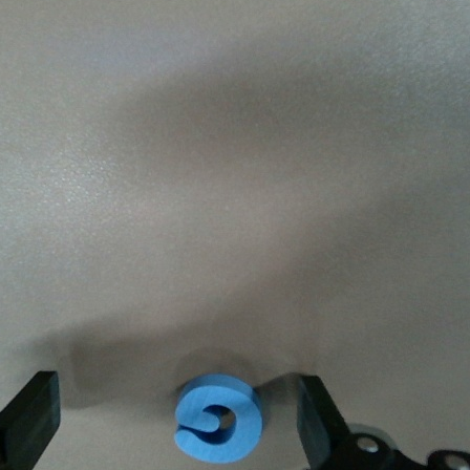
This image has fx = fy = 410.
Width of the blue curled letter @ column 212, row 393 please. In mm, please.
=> Maybe 30 mm.
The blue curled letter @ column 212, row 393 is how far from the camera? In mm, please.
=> Somewhere near 144 mm.
